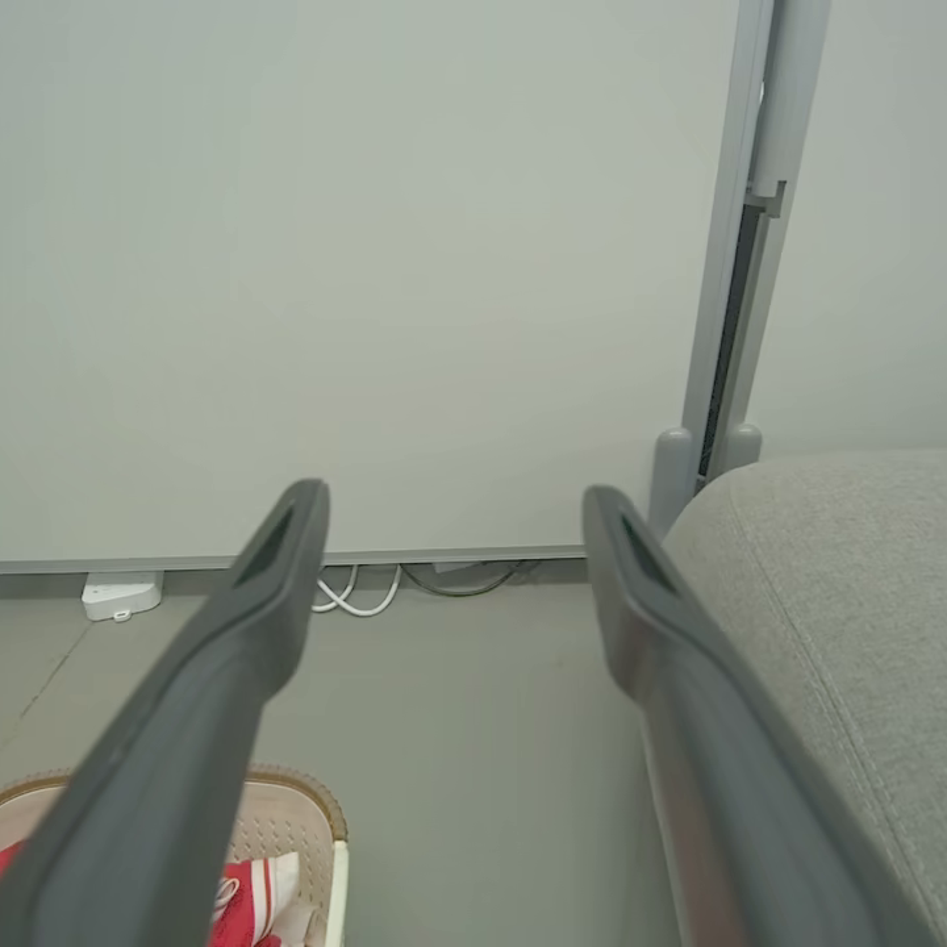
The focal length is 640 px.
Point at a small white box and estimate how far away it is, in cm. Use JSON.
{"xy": [124, 593], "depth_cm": 83.7}
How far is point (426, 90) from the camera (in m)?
0.558
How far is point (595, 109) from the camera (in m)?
0.566
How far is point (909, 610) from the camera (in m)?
0.307
